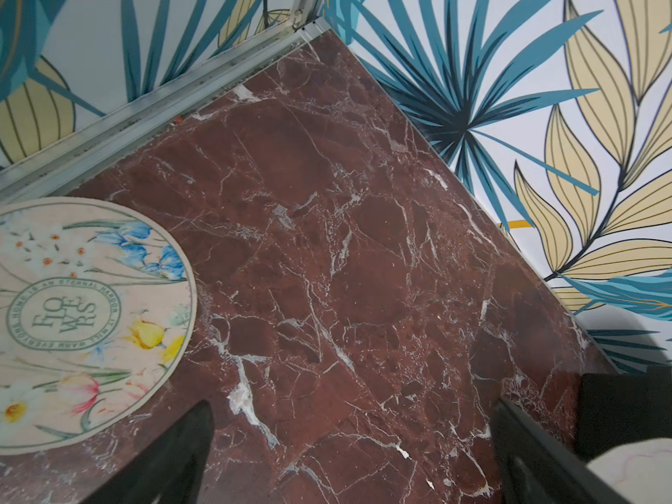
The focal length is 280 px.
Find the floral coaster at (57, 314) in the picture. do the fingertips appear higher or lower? Lower
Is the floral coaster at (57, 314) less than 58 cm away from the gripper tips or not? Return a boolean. True
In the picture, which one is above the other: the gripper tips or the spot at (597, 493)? The gripper tips
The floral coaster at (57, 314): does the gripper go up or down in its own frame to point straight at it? Down
